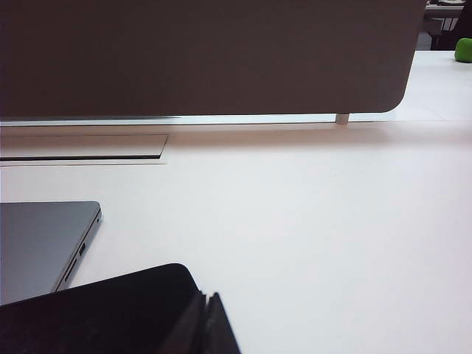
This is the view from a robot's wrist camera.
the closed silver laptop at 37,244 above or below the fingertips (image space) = above
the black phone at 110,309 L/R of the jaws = left
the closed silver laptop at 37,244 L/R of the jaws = left
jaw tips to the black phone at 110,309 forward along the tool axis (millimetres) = 96
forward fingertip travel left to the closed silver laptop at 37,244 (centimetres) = 16.7
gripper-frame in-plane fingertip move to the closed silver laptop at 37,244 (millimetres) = 183 left and 136 down
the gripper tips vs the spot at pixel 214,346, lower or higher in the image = higher
